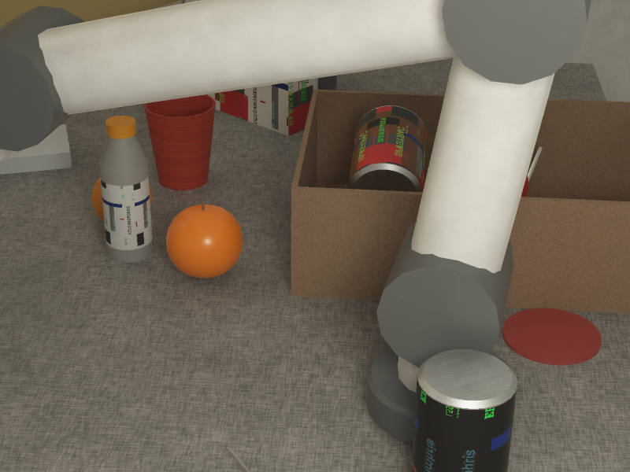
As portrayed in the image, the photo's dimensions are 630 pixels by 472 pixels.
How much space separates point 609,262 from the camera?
1128 mm

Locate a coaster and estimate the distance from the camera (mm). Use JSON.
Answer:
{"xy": [551, 336], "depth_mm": 1109}

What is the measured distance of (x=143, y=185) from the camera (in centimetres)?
120.1

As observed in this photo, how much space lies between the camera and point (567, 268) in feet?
3.724

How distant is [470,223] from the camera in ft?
2.905

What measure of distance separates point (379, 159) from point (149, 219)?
0.849 ft

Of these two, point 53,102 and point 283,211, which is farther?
point 283,211

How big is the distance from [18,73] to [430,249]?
368 millimetres

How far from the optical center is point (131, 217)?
1207mm

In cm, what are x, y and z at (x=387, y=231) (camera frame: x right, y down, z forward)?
(7.0, -0.4, 113.2)

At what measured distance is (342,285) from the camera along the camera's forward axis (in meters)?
1.165

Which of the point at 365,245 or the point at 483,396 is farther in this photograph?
the point at 365,245

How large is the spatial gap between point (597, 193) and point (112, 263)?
56.7 centimetres

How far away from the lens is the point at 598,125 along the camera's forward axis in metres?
1.333

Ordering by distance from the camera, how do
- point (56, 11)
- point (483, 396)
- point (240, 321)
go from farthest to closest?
point (240, 321) > point (56, 11) > point (483, 396)

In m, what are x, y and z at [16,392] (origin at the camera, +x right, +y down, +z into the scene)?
(-0.262, 0.138, 1.028)

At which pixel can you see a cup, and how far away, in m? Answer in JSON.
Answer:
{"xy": [182, 140], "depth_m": 1.342}

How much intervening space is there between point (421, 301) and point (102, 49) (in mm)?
327

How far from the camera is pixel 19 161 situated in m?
1.411
